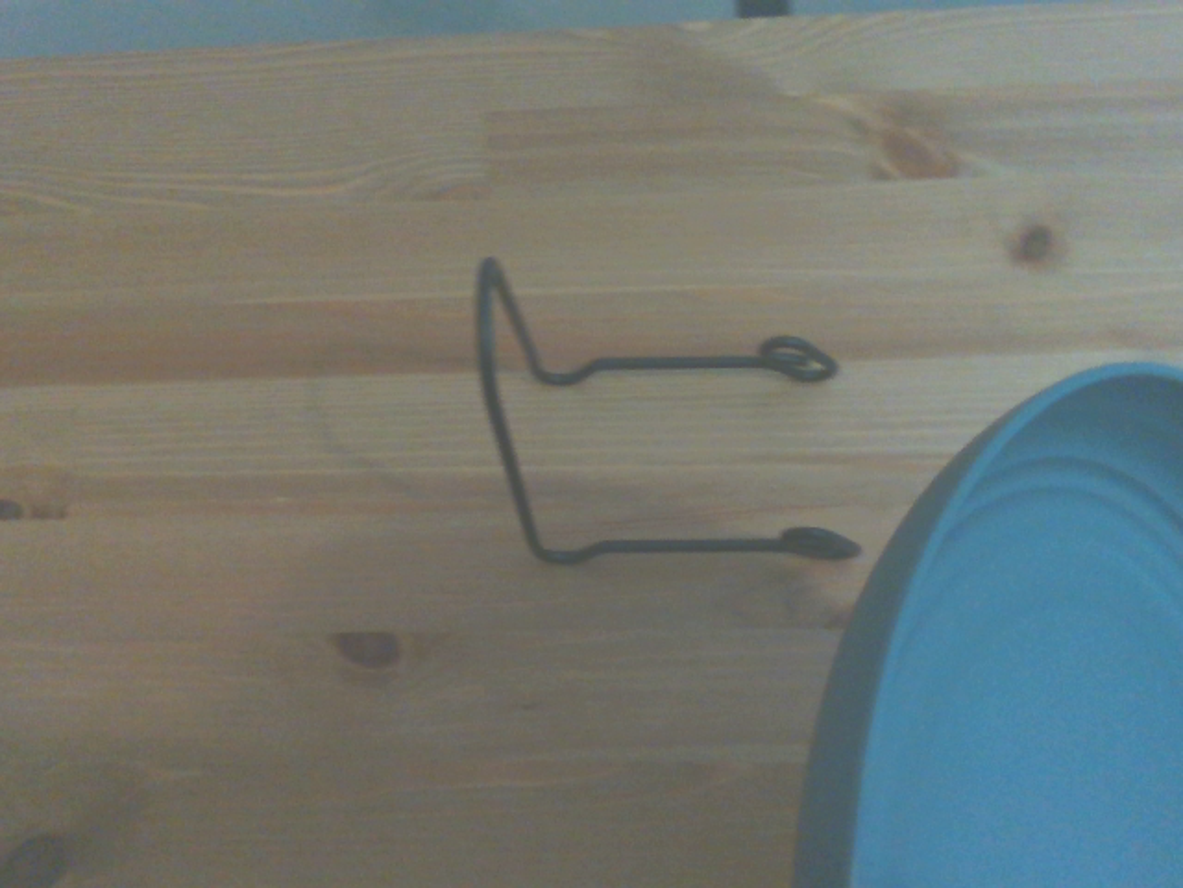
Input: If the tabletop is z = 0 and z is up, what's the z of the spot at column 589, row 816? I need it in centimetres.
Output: 0.0
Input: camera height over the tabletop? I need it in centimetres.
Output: 40.6
